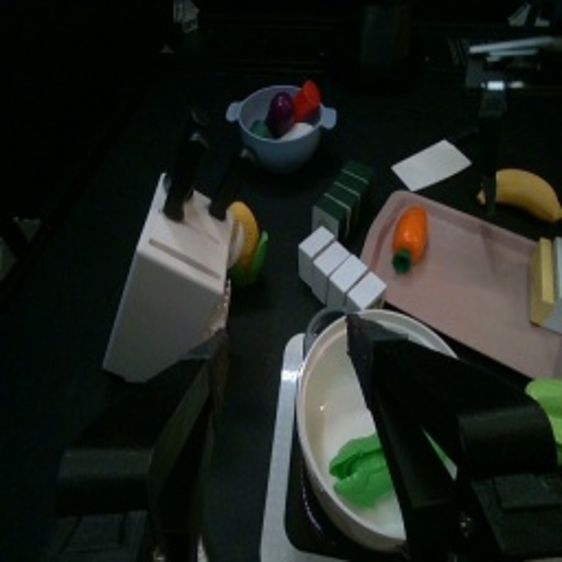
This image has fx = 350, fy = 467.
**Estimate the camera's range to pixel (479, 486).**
7.1 centimetres

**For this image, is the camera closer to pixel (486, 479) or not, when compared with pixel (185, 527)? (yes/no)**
yes

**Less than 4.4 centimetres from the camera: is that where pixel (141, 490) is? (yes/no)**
no

